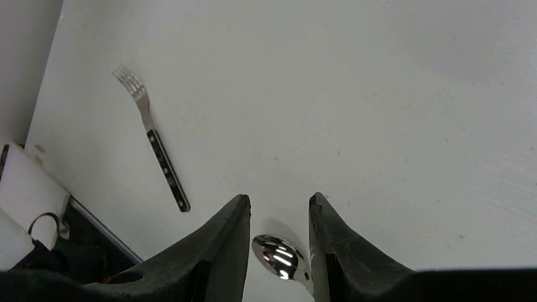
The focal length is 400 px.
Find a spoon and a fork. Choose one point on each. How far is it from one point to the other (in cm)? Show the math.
Spoon: pixel (278, 255), depth ≈ 39.8 cm
Fork: pixel (123, 75), depth ≈ 54.2 cm
Difference across the image ≈ 30.2 cm
Depth difference = 54.2 - 39.8 = 14.4 cm
Straight-line distance = sqrt(difference across the image^2 + depth difference^2) = sqrt(30.2^2 + 14.4^2) = 33.5 cm
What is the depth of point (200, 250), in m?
0.09
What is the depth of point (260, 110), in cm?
42.9
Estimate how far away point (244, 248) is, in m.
0.13
